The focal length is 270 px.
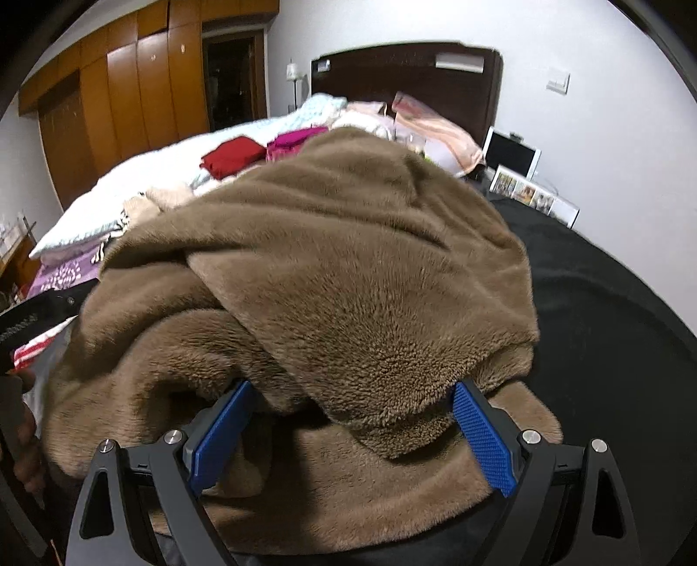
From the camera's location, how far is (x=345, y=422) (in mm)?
104

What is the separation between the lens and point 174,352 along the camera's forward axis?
0.09m

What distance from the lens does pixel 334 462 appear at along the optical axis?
11.1 cm

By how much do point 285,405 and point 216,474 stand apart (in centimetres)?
4.6

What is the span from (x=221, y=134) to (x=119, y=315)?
1.69m

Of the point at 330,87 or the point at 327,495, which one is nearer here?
the point at 327,495

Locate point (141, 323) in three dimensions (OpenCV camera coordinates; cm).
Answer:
(-8.8, 0.5, 8.9)

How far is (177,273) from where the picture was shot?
0.11 metres

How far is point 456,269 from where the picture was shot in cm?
14.6

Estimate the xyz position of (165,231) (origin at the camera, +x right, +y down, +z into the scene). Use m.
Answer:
(-0.099, -0.043, 0.114)

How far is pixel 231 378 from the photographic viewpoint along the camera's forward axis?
95 millimetres

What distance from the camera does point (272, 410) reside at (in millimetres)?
107

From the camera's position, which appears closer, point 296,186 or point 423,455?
point 423,455

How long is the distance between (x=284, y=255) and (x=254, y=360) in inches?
1.79

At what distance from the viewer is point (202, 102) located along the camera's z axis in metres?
1.86

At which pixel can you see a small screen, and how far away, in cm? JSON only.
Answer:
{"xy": [510, 153], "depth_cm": 66.0}

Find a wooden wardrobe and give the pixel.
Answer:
(131, 96)

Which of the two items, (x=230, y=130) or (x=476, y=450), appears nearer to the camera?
(x=476, y=450)

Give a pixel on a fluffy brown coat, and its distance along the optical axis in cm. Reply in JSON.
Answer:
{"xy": [357, 261], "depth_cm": 11.7}

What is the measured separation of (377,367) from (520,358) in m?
0.09
